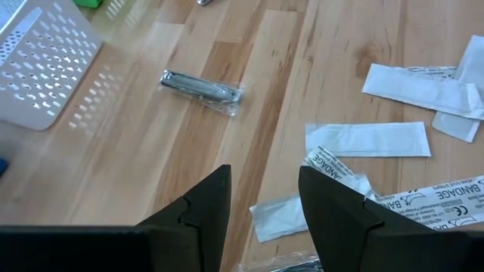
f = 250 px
- What's the camera's distance to the white paper sachet @ (x=386, y=139)?
- ~0.19 m
- How long does the white paper sachet @ (x=386, y=139) measure from end to end?
- ~0.09 m
